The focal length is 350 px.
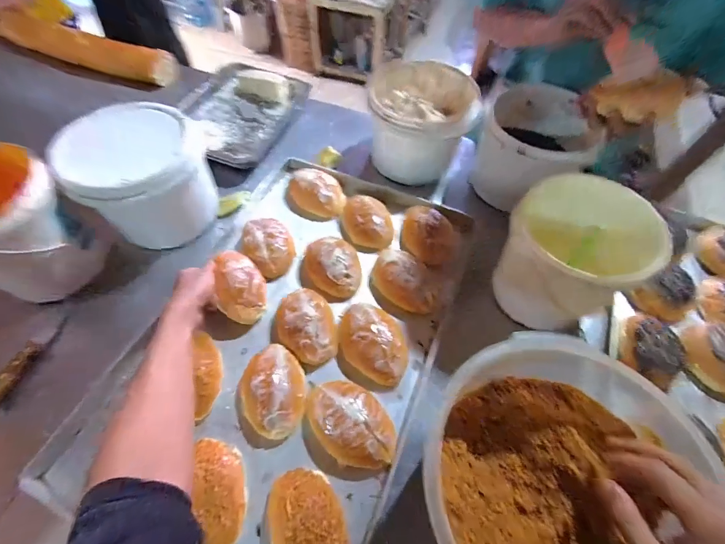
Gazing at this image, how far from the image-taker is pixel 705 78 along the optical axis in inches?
31.61

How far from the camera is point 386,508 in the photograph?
458 millimetres

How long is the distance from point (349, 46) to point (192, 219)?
2198 mm

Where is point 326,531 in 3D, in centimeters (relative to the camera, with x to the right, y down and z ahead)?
(-4.3, 30.8, 41.5)

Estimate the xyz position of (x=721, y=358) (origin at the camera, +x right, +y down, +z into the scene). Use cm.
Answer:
(59.0, 14.3, 57.5)

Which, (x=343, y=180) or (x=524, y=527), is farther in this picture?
(x=343, y=180)

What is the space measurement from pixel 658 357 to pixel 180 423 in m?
0.695

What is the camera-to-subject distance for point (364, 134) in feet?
3.154

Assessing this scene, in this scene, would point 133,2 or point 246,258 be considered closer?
point 246,258

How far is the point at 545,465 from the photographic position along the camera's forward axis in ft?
1.215

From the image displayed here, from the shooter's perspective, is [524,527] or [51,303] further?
[51,303]

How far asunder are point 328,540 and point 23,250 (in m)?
0.603

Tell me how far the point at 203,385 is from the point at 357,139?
72.6 cm

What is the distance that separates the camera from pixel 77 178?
0.599 m

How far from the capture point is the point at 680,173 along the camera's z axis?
1486 mm

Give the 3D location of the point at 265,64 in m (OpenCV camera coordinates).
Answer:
(-0.657, -1.411, 2.374)

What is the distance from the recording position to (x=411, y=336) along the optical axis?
1.950ft

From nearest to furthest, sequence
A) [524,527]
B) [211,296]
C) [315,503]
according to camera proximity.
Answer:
[524,527] < [315,503] < [211,296]

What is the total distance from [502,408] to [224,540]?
0.369m

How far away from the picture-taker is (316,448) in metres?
0.497

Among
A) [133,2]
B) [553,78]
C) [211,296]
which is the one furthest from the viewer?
[133,2]

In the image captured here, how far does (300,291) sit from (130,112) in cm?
48.3

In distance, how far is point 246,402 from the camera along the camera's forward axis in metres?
0.516
